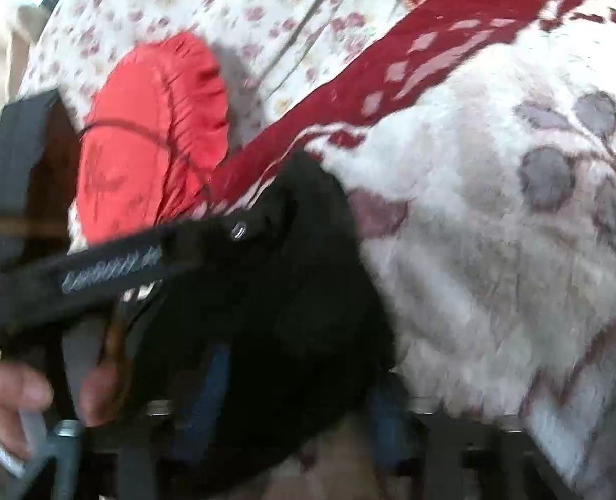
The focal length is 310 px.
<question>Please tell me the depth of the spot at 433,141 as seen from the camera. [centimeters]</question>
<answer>12.5 centimetres</answer>
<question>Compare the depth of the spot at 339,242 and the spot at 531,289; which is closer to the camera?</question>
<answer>The spot at 531,289</answer>
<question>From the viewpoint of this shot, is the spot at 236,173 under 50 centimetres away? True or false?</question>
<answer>True</answer>
